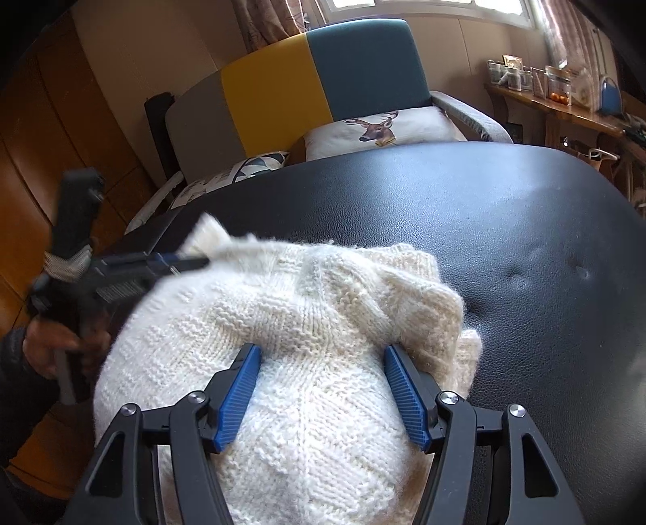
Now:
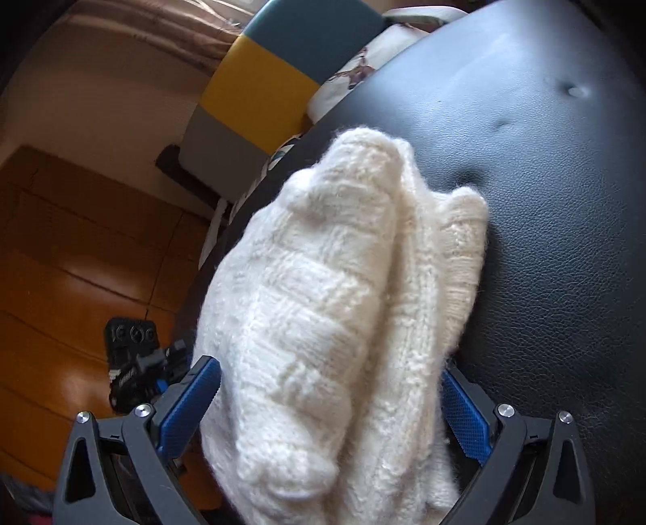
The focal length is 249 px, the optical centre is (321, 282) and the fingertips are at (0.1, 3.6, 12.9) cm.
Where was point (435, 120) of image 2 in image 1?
[459, 234]
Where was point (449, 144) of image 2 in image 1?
[466, 267]
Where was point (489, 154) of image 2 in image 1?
[497, 295]
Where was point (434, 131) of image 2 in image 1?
[455, 245]
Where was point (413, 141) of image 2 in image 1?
[432, 245]
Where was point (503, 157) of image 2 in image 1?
[508, 304]
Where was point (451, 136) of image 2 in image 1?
[470, 260]
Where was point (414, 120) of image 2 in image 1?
[437, 222]
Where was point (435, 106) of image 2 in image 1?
[463, 221]
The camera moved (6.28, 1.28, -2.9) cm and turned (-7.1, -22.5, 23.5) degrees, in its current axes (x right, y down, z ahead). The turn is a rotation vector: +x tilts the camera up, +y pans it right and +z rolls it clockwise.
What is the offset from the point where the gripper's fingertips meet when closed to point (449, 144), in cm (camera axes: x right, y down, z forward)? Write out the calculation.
Same point in image 1: (466, 267)
Lens distortion: significant, but it mostly cancels in the depth
Corrected for the turn = (466, 267) rotated by (7.1, 22.5, -23.5) degrees = (616, 114)
Shift in x = 616 - 449 = 167 px
Pixels from centre = 616 - 321 = 295 px
Depth = (focal length * move right - pixels from centre * move ahead) / shift = (249 * 6.28 - 295 * (-2.9)) / 167 = (1563.72 - (-855.5)) / 167 = 2419.22 / 167 = 14.5 cm
Right of the camera ~ 9.4 cm
Down from the camera ~ -10.2 cm
Offset = (right, down, depth) - fingertips = (9.4, -10.2, 14.5) - (0.1, 3.6, 12.9) = (9.3, -13.8, 1.6) cm
Would the fingertips close on that exact spot? no
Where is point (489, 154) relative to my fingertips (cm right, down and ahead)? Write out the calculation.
Same point in image 1: (497, 295)
Lens distortion: significant, but it mostly cancels in the depth
Corrected for the turn = (497, 295) rotated by (7.1, 22.5, -23.5) degrees = (696, 124)
Shift in x = 696 - 489 = 207 px
Pixels from centre = 696 - 321 = 375 px
Depth = (focal length * move right - pixels from centre * move ahead) / shift = (249 * 6.28 - 375 * (-2.9)) / 207 = (1563.72 - (-1087.5)) / 207 = 2651.22 / 207 = 12.8 cm
Right of the camera ~ 11.8 cm
Down from the camera ~ -9.0 cm
Offset = (right, down, depth) - fingertips = (11.8, -9.0, 12.8) - (0.1, 3.6, 12.9) = (11.7, -12.6, -0.1) cm
Would the fingertips close on that exact spot? no
